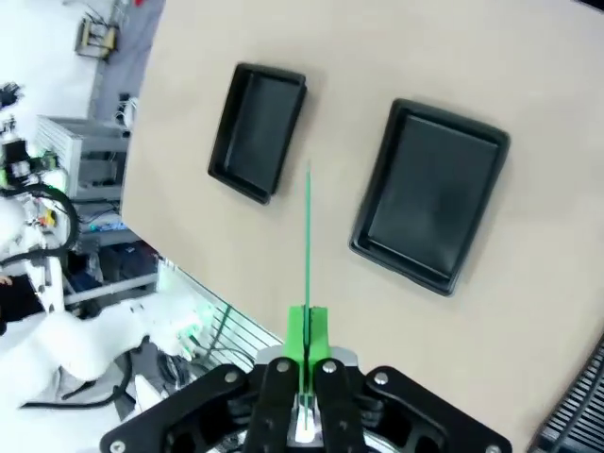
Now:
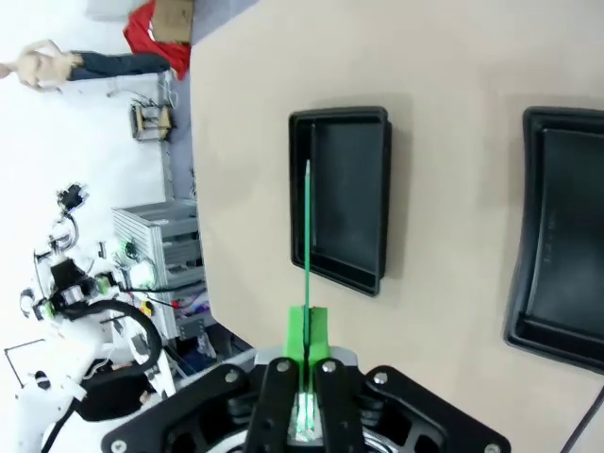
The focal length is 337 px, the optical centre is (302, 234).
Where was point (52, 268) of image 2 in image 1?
[4, 145]
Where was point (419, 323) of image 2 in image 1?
[292, 233]
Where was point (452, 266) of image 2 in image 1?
[323, 194]
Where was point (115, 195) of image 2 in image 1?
[44, 103]
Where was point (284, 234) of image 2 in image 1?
[205, 153]
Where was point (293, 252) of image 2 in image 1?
[210, 167]
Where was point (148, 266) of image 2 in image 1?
[62, 176]
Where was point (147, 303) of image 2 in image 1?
[52, 212]
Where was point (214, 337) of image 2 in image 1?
[104, 262]
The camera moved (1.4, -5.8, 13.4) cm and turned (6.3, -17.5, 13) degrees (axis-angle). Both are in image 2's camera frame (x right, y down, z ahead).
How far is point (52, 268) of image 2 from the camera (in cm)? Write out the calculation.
Match in image 1: (4, 145)
Lens distortion: too large to triangulate
Depth: about 45.8 cm
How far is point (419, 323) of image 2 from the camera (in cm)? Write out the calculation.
Match in image 1: (292, 233)
Lens distortion: too large to triangulate
Depth: about 33.8 cm
